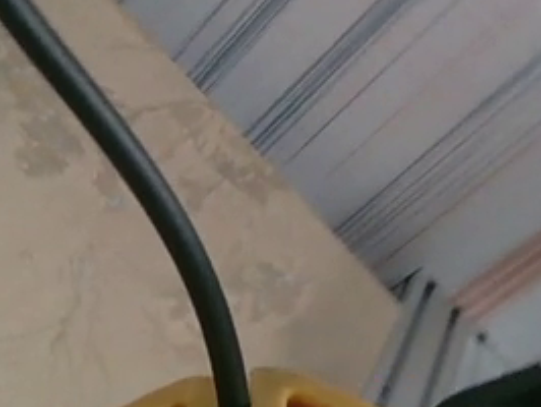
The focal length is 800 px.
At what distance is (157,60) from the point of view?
24.25 inches

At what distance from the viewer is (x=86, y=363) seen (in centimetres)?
39.1

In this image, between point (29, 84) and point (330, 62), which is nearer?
point (29, 84)

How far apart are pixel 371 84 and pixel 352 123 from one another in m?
0.037

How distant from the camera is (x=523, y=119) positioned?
0.625m

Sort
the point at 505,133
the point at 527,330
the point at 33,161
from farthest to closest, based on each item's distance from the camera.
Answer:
the point at 527,330, the point at 505,133, the point at 33,161

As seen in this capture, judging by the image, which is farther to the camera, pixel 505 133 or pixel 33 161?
pixel 505 133

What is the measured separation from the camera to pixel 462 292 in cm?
69.2

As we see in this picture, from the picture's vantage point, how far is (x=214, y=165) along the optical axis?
57.9cm

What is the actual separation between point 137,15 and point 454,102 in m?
0.291

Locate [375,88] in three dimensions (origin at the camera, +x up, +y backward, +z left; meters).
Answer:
(0.096, -0.656, -0.086)

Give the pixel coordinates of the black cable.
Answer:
[51,43]

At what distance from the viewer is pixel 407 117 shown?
0.655 meters

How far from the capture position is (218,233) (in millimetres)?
532

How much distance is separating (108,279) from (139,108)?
0.533 ft

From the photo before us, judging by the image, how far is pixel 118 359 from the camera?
407mm

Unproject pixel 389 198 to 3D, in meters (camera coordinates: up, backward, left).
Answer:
(0.006, -0.685, -0.100)

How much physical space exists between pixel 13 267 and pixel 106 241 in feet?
0.226
